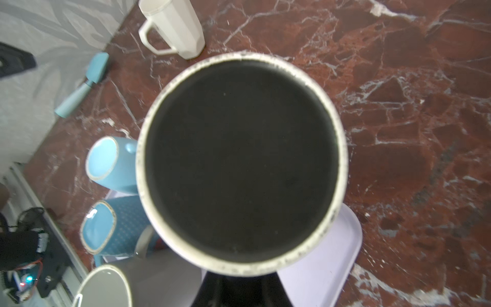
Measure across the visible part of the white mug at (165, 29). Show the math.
Physical span ≈ 11.8 cm
Opposite edges: (139, 29), (202, 29)
Apparent span = 202 − 139 = 63 px
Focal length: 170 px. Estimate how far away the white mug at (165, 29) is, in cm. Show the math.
Depth = focal length × physical span / apparent span = 170 × 11.8 / 63 = 31.8 cm
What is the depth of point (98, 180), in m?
0.223
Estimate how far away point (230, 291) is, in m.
0.063
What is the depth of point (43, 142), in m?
0.491
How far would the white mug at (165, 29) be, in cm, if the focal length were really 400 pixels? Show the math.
Depth = focal length × physical span / apparent span = 400 × 11.8 / 63 = 74.9 cm
